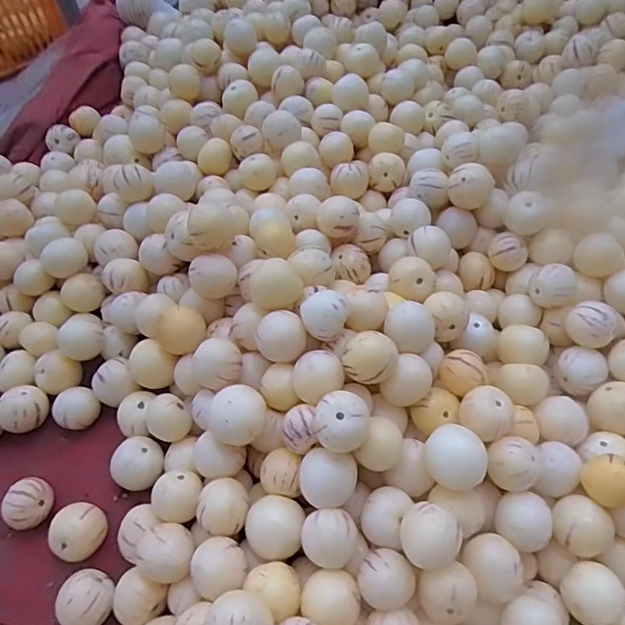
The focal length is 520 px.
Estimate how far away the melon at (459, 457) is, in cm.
44.6
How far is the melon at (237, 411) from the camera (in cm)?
47.8
